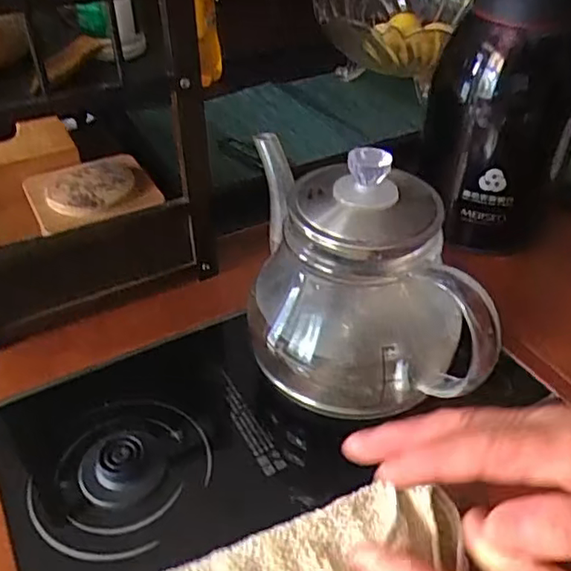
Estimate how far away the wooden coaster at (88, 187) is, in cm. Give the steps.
Endpoints: (30, 207), (148, 175)
True size ≈ 10.1 cm
Size in the image = sqrt((148 - 30)^2 + (207 - 175)^2) = 122 px
Focal length ≈ 590 px
Distance = focal length * true size / size in the image = 590 * 10.1 / 122 = 48.8 cm
